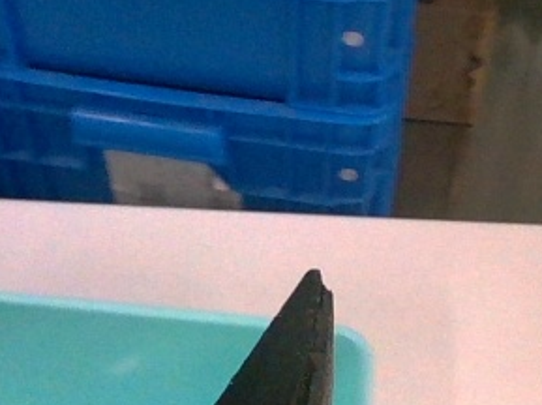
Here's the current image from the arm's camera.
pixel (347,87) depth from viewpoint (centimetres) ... 47.3
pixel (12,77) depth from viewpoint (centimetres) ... 50.8
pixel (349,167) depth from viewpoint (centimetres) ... 51.1
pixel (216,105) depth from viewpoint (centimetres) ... 48.9
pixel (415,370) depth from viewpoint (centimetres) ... 39.9
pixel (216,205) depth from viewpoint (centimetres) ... 55.5
